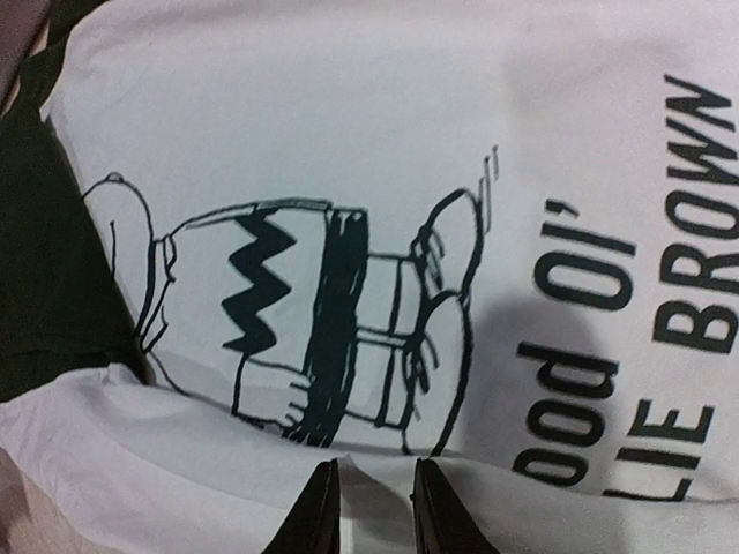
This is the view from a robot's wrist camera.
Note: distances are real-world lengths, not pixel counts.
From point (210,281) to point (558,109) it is 5 in.
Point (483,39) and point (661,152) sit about 3 in from each other.
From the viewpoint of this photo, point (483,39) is 5 in away.
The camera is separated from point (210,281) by 5 in.
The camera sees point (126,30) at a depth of 6 in.
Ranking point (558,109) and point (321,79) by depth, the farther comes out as point (321,79).
